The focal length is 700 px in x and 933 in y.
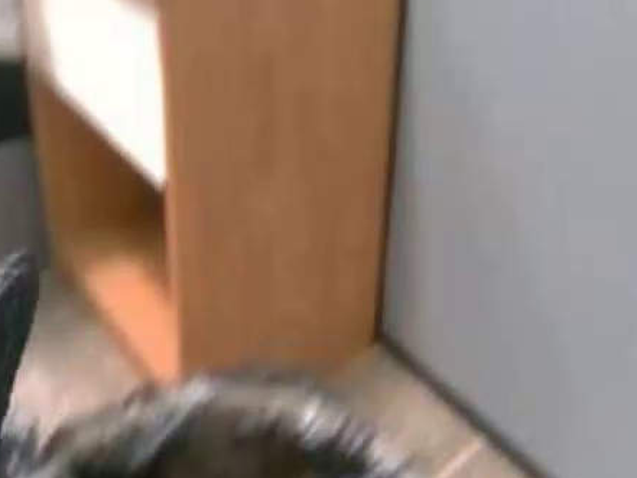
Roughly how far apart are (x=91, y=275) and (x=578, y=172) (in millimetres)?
667

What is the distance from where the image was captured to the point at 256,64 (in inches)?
28.24

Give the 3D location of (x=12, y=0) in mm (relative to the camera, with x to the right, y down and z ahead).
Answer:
(-402, -234, 902)

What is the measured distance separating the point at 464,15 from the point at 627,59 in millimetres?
182

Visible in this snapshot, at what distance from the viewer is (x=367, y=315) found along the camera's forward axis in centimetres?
97.3

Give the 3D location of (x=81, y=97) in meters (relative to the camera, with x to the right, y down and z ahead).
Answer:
(-0.278, -0.124, 0.808)

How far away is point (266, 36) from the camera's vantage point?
28.12 inches

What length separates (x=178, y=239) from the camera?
724 mm

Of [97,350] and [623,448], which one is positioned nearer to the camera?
[623,448]

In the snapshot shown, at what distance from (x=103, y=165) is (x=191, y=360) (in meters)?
0.375

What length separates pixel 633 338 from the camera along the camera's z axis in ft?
2.309

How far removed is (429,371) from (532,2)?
40.6 centimetres

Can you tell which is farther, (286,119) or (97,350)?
(97,350)

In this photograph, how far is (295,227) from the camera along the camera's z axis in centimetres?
82.7

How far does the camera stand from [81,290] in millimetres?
1002

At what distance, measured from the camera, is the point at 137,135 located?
28.26 inches

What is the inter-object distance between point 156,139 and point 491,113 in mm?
352

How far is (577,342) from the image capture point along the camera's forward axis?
75.6 centimetres

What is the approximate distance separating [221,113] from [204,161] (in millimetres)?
40

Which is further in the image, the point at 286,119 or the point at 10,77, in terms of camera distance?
the point at 10,77

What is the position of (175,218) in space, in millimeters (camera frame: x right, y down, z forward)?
(-148, -16, 714)
